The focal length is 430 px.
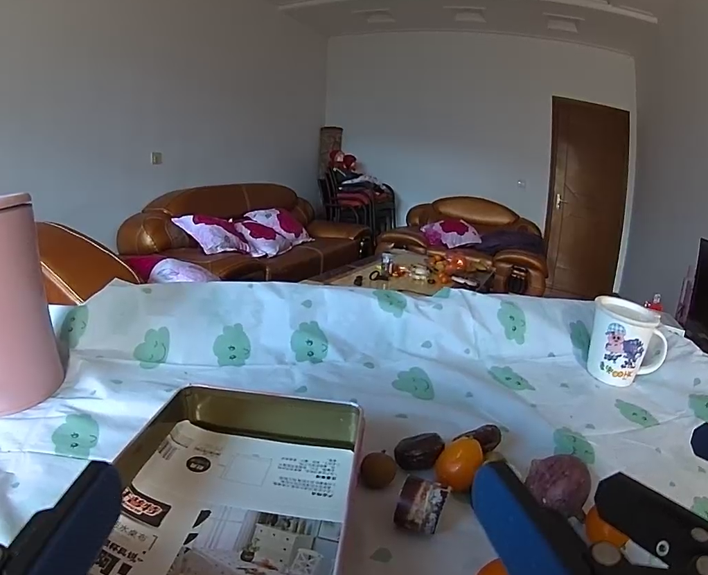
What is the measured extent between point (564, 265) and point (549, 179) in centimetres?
92.6

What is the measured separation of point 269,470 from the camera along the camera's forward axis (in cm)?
29.4

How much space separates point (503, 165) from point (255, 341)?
14.262ft

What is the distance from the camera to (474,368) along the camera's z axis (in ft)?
1.643

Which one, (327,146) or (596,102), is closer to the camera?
(596,102)

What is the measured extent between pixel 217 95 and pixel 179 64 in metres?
0.494

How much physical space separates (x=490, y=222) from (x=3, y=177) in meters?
3.991

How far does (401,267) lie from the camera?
2.385 meters

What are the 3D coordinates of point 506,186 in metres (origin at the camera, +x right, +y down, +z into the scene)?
(1.640, -1.103, 4.266)

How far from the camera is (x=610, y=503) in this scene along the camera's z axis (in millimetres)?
117

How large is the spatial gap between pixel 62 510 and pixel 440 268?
2.369 meters

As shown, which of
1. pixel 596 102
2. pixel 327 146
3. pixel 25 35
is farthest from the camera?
pixel 327 146

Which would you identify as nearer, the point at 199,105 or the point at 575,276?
the point at 199,105

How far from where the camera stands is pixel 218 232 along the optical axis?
2.564 meters

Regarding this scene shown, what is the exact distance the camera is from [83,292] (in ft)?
3.504

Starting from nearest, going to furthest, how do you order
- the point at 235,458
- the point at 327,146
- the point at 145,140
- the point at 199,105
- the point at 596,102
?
the point at 235,458 < the point at 145,140 < the point at 199,105 < the point at 596,102 < the point at 327,146

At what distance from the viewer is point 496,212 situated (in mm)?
4047

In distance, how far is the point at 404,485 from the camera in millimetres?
250

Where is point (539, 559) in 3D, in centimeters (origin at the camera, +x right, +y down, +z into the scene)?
(4.2, 5.5, 7.1)

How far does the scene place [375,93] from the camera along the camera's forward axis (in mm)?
4584

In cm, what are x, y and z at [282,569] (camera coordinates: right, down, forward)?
(-3.8, 16.4, 20.5)

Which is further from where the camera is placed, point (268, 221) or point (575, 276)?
point (575, 276)

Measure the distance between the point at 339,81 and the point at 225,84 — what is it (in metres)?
1.828
